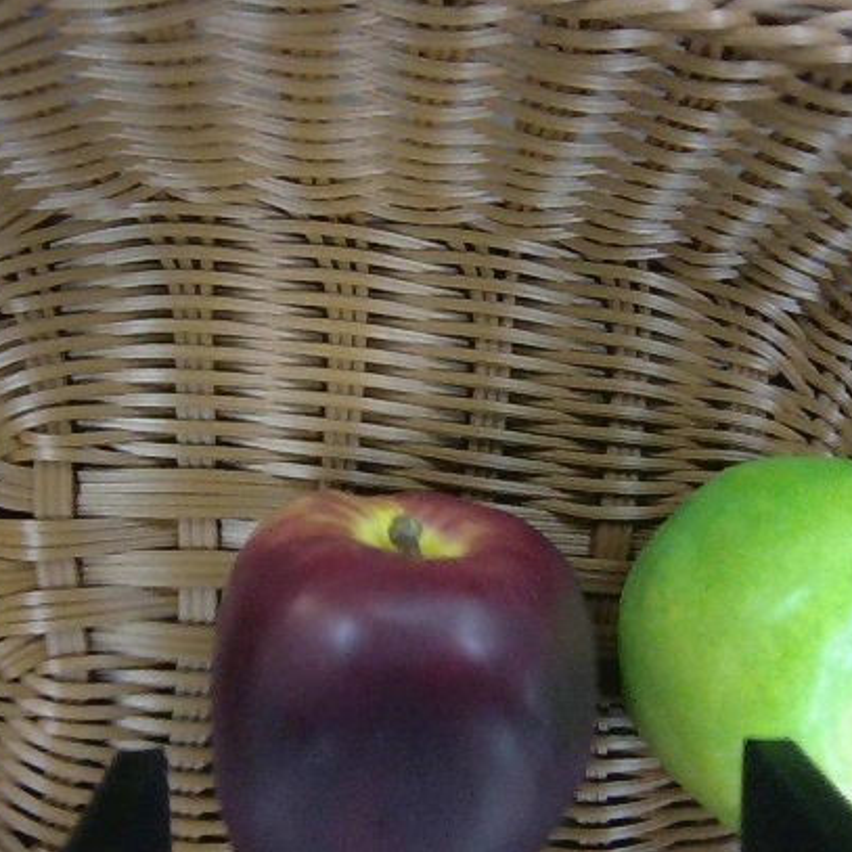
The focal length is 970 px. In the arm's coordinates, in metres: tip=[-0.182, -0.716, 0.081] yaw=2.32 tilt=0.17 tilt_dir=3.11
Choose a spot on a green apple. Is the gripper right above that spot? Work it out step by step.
Green apple: at (836, 606)
Going straight down, the gripper lands at: (445, 763)
Error right in the image ≈ 0.072 m
Error up in the image ≈ 0.023 m
Image right, in the arm's axes = (cos(yaw), sin(yaw)) = (cos(2.32), sin(2.32)) = (-0.681, 0.732)
Image up, in the arm's axes = (-sin(yaw), cos(yaw)) = (-0.732, -0.681)
Move = error right × image right + error up × image up = 0.072 × (-0.681, 0.732) + 0.023 × (-0.732, -0.681) = (-0.066, 0.037) m
New position = tip + move = (-0.182, -0.716) + (-0.066, 0.037) = (-0.248, -0.679) m
Length of the move = √((-0.066)² + 0.037²) = 0.076 m
Lined up (within 0.02 m)? 0.076 ≥ 0.02, so no
